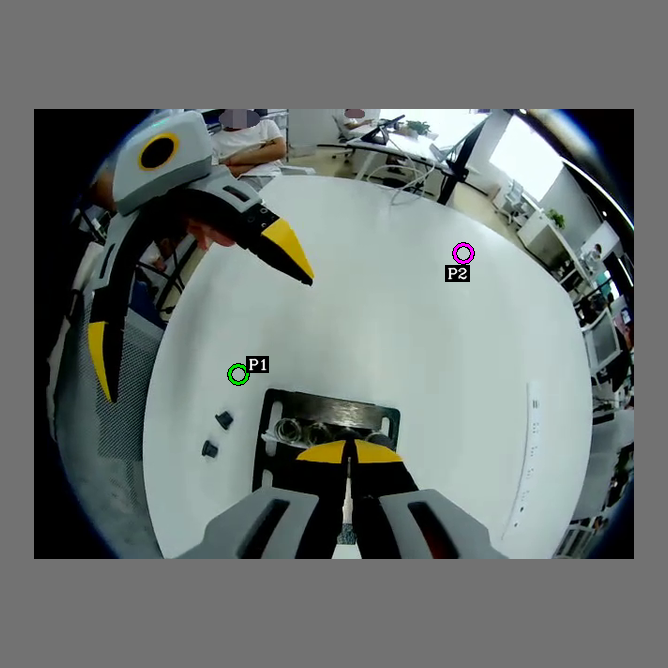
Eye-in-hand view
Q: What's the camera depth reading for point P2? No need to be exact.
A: 31 cm
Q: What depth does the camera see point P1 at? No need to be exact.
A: 19 cm
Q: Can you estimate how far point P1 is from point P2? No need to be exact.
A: 43 cm
